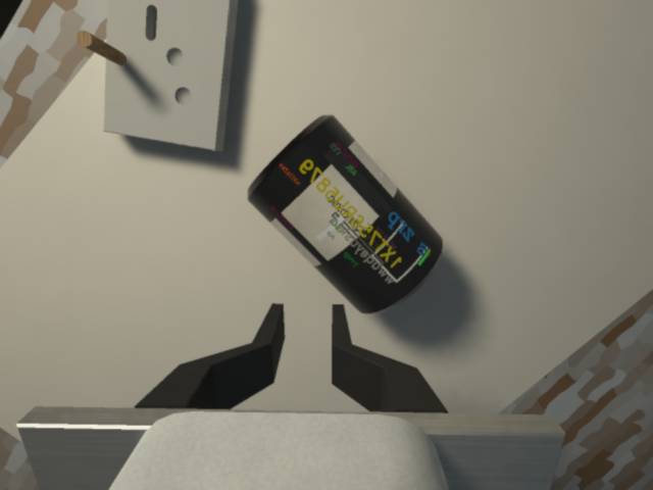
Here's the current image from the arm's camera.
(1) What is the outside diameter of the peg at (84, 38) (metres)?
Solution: 0.008
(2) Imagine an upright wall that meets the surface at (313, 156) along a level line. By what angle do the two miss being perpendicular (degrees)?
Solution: 17
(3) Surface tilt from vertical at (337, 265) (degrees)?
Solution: 53
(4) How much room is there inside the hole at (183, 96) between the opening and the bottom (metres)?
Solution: 0.003
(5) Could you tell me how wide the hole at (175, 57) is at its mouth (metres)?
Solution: 0.011
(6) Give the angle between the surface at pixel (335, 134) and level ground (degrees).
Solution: 51
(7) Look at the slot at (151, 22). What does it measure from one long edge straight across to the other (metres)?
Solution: 0.007
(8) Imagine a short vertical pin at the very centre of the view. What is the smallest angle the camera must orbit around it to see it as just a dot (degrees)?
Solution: 13
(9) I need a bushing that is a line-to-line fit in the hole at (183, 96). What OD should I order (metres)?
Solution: 0.011
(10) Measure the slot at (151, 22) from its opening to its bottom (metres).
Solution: 0.010
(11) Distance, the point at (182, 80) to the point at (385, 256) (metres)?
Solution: 0.170
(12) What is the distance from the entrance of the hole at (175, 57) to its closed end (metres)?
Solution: 0.003
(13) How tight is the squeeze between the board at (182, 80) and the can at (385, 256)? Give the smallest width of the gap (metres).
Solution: 0.036
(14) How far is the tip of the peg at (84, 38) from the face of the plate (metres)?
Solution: 0.034
